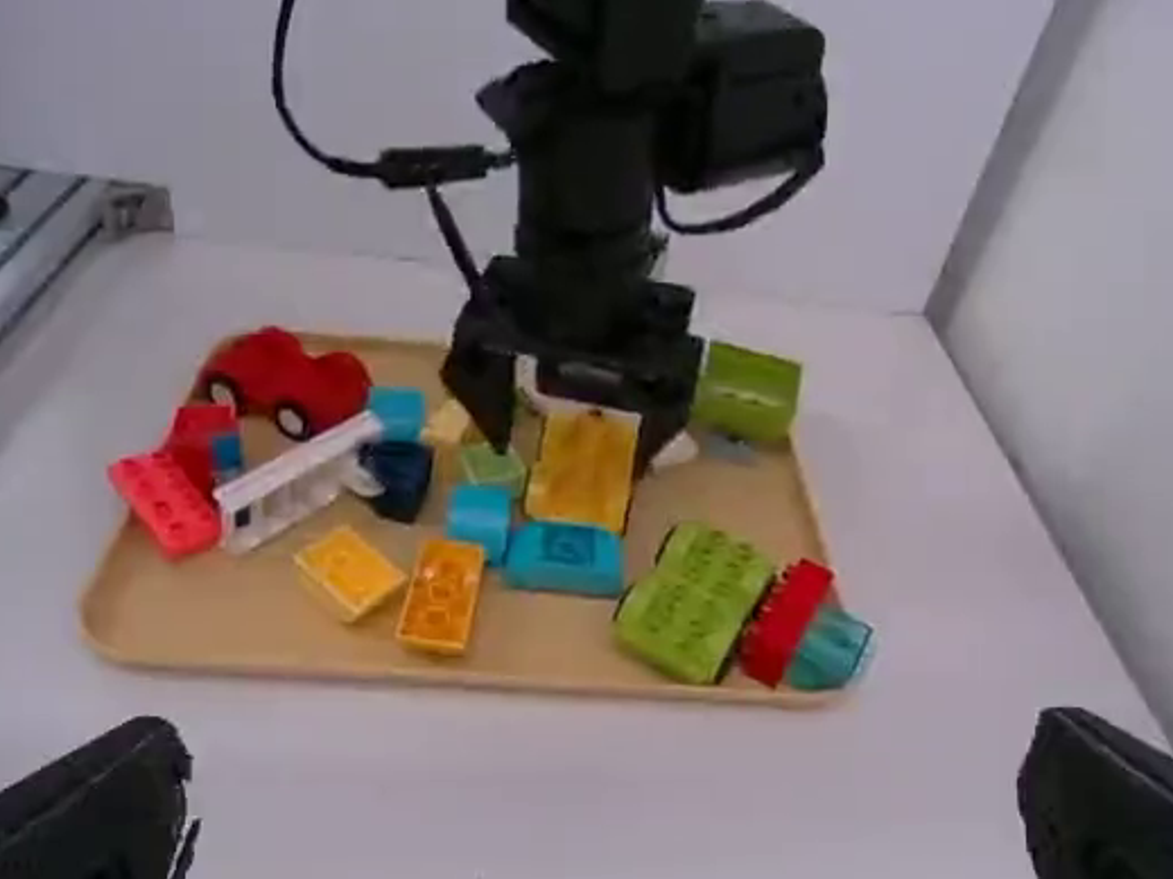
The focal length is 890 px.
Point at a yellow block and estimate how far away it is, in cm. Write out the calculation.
Position in the image: (342, 568)
Opposite edges: (319, 596), (373, 548)
Span in pixels = √((373 - 319)² + (596 - 548)²) = 72 px
Actual span ≈ 3.5 cm
Depth = focal length · actual span / span in pixels = 890 · 3.5 / 72 = 43.3 cm
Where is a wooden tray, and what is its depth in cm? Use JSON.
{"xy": [206, 613], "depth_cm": 42.7}
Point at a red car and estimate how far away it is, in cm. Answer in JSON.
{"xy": [263, 371], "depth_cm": 53.0}
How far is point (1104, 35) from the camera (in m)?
0.61
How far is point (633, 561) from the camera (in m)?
0.50
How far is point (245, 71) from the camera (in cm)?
62.2
